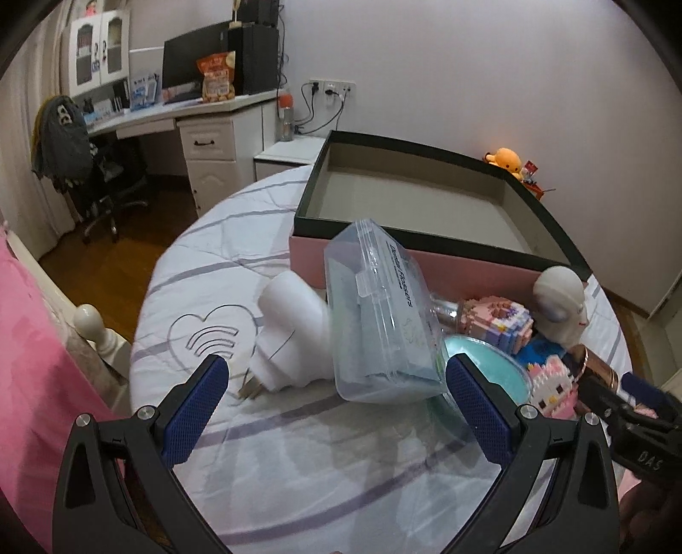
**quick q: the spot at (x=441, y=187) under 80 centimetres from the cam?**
yes

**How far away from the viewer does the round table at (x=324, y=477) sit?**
It's about 10.6 centimetres away.

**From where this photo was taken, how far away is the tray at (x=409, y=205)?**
I'd say 29.6 centimetres.

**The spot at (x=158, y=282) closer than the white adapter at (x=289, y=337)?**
no

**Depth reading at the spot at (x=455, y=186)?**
The depth is 35.9 centimetres.

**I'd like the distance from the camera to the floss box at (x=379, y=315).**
Roughly 10.5 centimetres from the viewpoint.

